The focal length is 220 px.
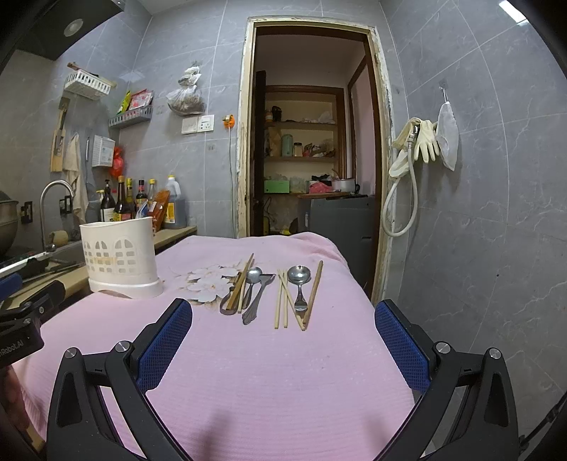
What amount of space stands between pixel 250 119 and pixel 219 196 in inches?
16.04

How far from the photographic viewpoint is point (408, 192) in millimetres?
943

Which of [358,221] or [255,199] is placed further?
[255,199]

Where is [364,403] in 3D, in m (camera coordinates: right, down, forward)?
(0.070, 0.140, 0.134)

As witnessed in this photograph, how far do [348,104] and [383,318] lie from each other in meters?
2.399

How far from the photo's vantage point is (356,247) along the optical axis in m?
1.405

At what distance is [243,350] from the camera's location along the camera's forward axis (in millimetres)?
211

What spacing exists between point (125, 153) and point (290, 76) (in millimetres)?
1880

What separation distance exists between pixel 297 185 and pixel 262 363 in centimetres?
211.7

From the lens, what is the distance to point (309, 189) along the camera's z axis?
6.702 ft

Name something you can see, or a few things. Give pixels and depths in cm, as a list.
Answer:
- cloth (269, 369): 18.4 cm

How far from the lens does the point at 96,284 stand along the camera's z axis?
293mm

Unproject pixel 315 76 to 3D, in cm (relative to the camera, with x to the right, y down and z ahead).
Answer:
(38.1, -176.8, 190.1)

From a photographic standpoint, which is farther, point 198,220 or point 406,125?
point 198,220

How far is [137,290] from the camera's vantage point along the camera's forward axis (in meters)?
0.297

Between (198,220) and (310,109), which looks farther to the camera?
(310,109)

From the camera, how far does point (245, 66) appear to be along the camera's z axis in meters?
0.856

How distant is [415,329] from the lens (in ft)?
0.245
